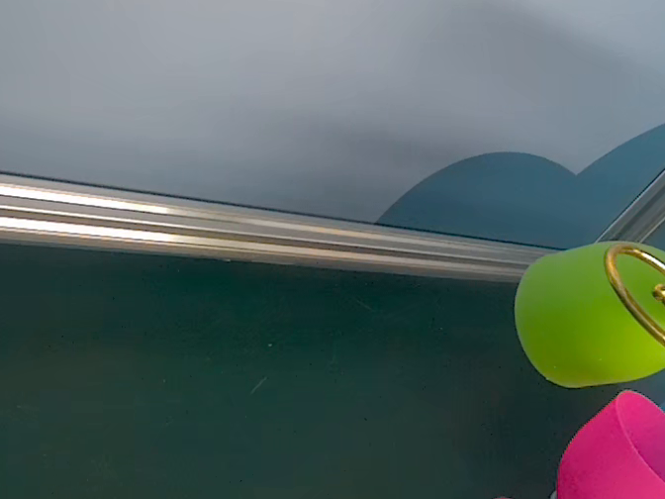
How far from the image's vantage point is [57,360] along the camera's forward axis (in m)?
0.486

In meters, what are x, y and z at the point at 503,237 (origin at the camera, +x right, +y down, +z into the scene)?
(0.215, -0.015, 0.837)

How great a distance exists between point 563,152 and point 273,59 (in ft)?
1.321

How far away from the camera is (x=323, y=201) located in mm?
648

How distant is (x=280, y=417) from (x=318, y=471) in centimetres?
5.0

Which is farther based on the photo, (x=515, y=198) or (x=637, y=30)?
(x=515, y=198)

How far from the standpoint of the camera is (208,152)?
1.779 ft

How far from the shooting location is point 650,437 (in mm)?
555

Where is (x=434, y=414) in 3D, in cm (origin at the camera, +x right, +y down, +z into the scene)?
(10.0, 14.7, 65.9)

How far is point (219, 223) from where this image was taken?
55.1 centimetres

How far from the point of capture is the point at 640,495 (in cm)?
49.7

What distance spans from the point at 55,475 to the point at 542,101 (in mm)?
527

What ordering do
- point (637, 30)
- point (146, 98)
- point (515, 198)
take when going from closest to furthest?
point (146, 98)
point (637, 30)
point (515, 198)

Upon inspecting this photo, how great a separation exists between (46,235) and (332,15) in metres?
0.251

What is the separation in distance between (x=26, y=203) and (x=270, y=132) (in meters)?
0.194

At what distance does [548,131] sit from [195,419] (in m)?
0.456

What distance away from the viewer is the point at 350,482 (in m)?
0.557

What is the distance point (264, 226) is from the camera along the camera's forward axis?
1.906 feet

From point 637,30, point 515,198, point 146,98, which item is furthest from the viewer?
point 515,198

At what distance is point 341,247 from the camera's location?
634 millimetres

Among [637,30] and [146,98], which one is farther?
[637,30]

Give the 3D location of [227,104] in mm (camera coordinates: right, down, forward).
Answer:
(-82, -105, 512)
